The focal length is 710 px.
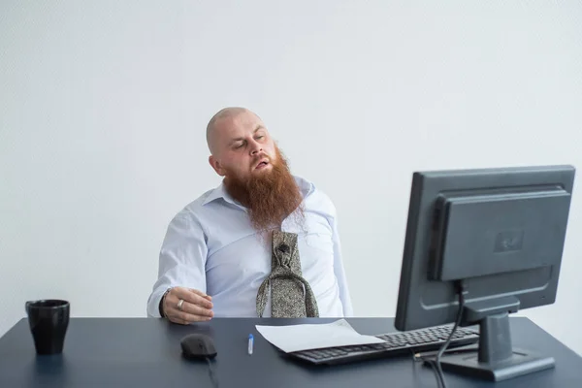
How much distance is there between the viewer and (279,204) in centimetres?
240

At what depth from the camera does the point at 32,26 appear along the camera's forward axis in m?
2.96

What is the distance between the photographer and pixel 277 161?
2.56 metres

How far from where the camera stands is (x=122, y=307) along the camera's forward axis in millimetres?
3141

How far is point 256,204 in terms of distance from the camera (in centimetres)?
238

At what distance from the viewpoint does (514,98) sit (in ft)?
11.1

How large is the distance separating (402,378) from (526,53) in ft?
7.92

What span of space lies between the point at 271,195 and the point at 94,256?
1083 millimetres

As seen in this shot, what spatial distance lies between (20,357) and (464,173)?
0.95 m

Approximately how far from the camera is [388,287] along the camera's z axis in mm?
3363

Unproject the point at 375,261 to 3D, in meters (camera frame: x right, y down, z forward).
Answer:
(0.40, 0.32, 3.33)

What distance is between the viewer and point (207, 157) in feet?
10.2

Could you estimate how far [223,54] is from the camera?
122 inches

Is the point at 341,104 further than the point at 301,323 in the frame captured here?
Yes

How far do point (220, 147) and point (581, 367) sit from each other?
148 centimetres

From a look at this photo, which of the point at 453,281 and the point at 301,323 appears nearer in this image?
the point at 453,281

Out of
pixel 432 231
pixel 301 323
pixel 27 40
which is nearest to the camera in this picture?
pixel 432 231

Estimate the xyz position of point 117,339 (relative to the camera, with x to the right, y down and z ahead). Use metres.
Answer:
(-0.39, 0.32, 1.60)

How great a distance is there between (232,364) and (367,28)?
7.07ft

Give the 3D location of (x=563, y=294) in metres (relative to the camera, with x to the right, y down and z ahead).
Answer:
(1.33, 0.49, 3.49)

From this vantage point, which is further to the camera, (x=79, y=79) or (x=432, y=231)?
(x=79, y=79)

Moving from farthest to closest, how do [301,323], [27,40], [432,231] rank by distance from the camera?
[27,40] → [301,323] → [432,231]

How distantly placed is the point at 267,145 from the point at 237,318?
877mm
